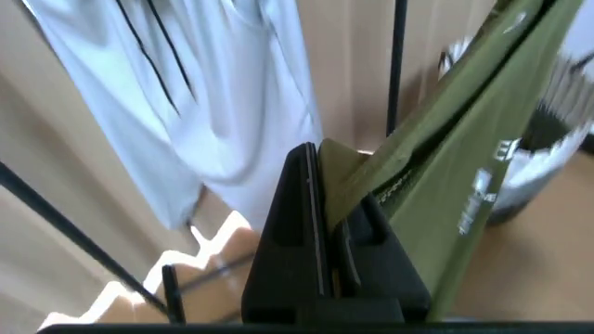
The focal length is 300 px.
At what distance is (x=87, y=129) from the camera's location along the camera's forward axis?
0.71m

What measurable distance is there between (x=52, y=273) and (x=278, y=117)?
89.9 centimetres

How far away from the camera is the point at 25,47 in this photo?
0.57 m

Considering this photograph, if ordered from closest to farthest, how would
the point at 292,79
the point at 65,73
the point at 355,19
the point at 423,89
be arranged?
the point at 292,79
the point at 65,73
the point at 355,19
the point at 423,89

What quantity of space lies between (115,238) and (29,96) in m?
0.47

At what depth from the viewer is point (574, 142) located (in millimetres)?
795

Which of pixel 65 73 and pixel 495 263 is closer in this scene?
pixel 65 73

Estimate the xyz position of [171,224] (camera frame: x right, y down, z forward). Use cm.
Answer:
(-34.6, 16.5, 87.6)

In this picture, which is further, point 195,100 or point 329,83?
point 329,83

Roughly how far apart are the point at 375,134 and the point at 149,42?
3.094 ft

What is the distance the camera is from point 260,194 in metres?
0.61

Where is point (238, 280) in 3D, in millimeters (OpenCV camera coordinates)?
(-183, 392, 1055)

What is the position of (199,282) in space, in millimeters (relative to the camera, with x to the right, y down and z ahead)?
(-324, 402, 1064)

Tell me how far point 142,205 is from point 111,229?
118 millimetres

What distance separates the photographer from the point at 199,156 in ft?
1.93

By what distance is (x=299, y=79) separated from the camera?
0.40 metres

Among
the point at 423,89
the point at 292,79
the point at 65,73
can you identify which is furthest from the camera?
the point at 423,89

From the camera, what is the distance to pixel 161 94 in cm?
51.1

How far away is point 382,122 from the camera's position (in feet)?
3.89

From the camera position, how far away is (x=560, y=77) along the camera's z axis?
34.22 inches

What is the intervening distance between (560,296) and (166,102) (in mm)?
1068

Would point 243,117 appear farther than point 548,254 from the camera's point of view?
No

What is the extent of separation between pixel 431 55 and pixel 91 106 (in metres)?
1.06
